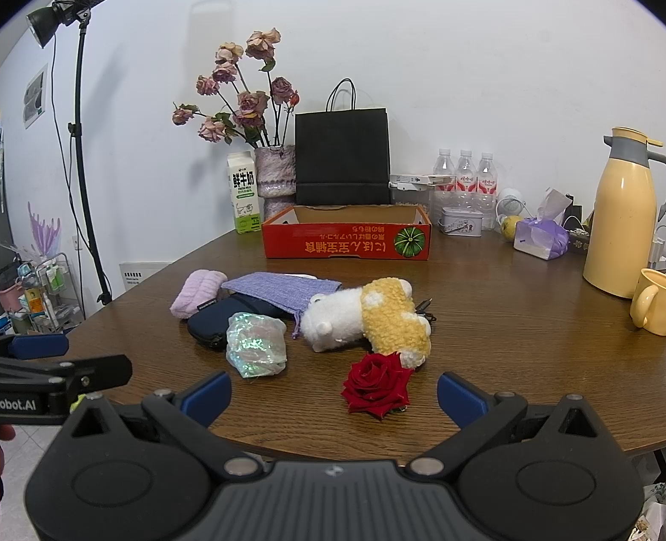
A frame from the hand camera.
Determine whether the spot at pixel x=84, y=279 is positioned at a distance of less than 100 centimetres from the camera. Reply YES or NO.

NO

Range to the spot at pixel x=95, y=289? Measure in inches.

approx. 55 inches

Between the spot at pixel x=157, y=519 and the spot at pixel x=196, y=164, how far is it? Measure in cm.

approx. 117 centimetres

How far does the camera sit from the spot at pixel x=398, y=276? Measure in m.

approx. 0.52 metres

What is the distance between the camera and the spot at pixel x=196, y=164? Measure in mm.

approx. 1024 millimetres

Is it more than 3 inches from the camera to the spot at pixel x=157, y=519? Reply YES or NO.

NO

